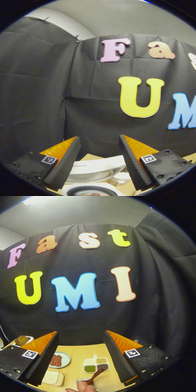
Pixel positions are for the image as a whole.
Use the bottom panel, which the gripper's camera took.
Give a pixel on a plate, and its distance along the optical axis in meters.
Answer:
[65,359], 0.399 meters

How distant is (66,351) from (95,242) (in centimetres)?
103.9

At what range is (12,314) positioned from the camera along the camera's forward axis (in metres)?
0.501

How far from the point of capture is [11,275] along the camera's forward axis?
51.2 centimetres

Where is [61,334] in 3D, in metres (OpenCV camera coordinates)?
(-0.269, 0.362, 0.572)

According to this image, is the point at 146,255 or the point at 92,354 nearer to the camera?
the point at 92,354

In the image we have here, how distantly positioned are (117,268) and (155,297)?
1.344 feet

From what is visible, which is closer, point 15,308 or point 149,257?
point 15,308

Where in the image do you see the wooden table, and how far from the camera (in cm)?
[80,349], 52.6 cm

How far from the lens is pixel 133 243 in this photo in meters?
0.670

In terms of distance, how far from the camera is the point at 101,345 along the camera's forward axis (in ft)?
1.883

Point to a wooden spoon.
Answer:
[93, 376]

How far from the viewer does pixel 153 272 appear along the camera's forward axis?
63.0 cm

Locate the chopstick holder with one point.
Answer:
[80, 381]

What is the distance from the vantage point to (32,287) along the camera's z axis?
0.552 m

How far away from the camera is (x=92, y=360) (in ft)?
1.313

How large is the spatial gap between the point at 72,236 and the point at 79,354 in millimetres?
1100

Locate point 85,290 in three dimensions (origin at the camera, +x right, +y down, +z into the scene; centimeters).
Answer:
(-8.6, -2.9, 59.8)

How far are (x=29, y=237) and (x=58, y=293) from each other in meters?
0.866

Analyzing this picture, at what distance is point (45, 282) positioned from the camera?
22.44 inches
